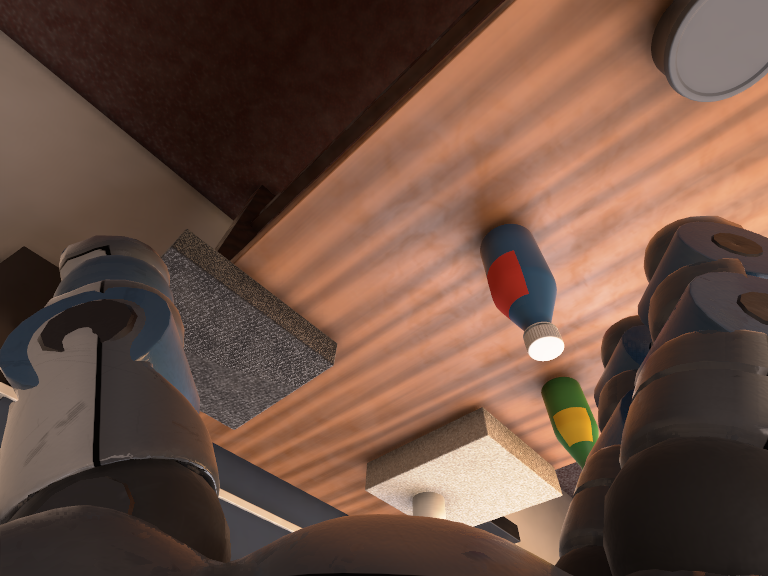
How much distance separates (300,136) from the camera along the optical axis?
1.199 m

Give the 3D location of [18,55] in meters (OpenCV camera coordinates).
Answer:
(-0.922, -0.586, 1.064)

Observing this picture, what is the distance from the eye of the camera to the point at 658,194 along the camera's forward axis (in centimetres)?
47.7

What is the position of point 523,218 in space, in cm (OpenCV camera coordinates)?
(16.5, -8.2, 50.0)

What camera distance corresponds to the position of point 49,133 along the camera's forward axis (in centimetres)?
100.8

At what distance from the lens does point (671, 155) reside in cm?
45.0

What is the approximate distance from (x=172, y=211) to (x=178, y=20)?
1.557 ft

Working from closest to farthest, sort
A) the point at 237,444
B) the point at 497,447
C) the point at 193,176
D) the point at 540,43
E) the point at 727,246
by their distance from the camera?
the point at 727,246 < the point at 540,43 < the point at 497,447 < the point at 237,444 < the point at 193,176

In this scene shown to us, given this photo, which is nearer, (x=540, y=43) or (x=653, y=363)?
(x=653, y=363)

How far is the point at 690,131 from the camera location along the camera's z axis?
1.427ft

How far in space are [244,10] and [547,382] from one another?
107.7cm

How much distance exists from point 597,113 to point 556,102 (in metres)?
0.045

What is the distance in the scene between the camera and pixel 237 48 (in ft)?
3.519

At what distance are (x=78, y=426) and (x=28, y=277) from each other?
93.3cm

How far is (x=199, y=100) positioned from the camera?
3.775ft

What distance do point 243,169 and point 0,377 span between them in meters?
0.802

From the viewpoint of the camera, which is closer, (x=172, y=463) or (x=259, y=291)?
(x=172, y=463)

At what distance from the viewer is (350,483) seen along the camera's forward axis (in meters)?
0.870

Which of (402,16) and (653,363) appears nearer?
(653,363)

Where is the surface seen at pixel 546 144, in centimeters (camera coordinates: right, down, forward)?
(17.2, -15.2, 44.8)

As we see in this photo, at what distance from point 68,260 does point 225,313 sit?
467 mm

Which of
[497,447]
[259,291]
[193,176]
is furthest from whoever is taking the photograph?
[193,176]

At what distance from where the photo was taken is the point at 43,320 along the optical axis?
7.7 cm
